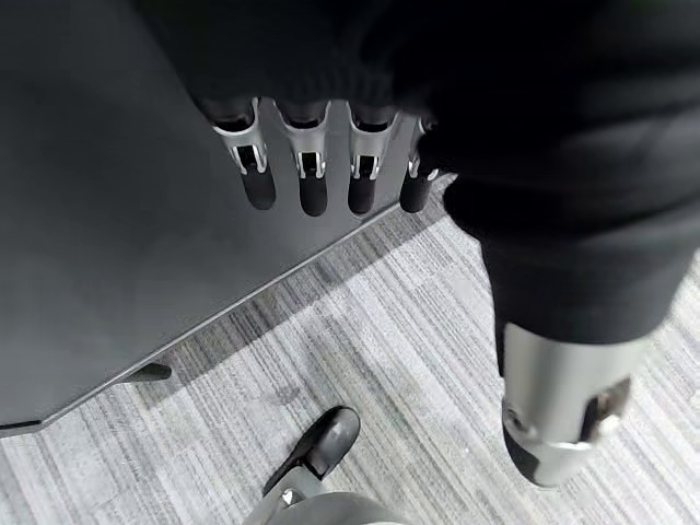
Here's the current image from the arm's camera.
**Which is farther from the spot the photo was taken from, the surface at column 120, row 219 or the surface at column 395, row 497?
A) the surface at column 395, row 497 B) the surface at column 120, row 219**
A)

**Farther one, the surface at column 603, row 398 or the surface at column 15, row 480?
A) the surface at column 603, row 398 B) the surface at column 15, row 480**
B)

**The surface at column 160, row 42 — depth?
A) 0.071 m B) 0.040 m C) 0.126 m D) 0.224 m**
A)

